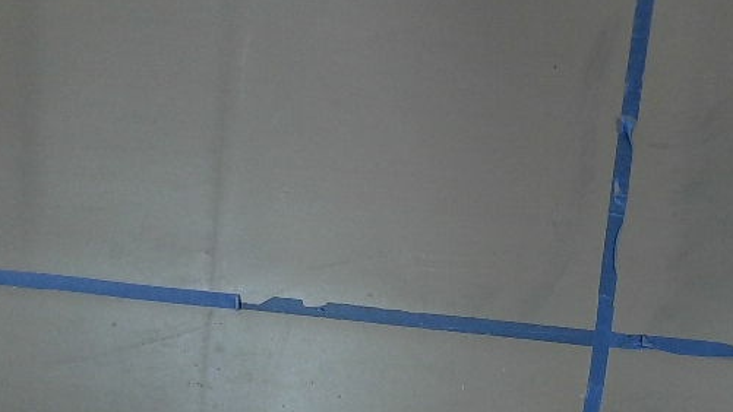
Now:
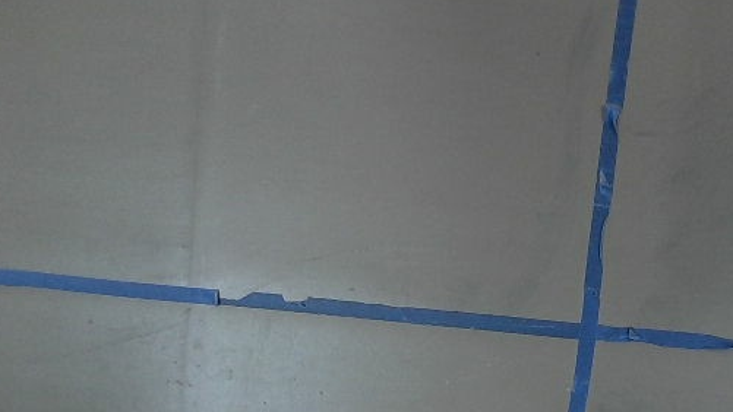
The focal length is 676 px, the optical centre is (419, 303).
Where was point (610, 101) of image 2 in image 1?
[625, 113]
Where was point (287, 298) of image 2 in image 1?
[307, 303]
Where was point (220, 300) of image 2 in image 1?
[241, 304]
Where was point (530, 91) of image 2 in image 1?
[546, 103]
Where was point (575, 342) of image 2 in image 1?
[589, 349]
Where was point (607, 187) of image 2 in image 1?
[622, 197]
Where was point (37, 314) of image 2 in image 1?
[62, 317]
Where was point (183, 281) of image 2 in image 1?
[205, 285]
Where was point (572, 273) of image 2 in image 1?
[587, 281]
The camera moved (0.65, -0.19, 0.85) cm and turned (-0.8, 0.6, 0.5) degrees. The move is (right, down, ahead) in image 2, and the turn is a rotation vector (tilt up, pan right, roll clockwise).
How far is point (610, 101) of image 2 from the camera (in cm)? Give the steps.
In image 1: (625, 113)
Lens distortion: small
Corrected for the turn = (625, 113) rotated by (0.8, -0.6, -0.5) degrees = (616, 102)
Shift in x = 616 - 610 = 6 px, too small to triangulate
Depth by eye ≈ 39.7 cm
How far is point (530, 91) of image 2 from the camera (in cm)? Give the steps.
In image 1: (546, 103)
Lens distortion: small
Corrected for the turn = (546, 103) rotated by (0.8, -0.6, -0.5) degrees = (537, 92)
Shift in x = 537 - 530 = 7 px, too small to triangulate
Depth by eye ≈ 39.9 cm
